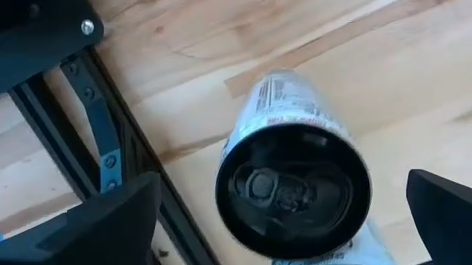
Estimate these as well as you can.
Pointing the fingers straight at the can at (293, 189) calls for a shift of 0.2 inches to the right and 0.2 inches down.
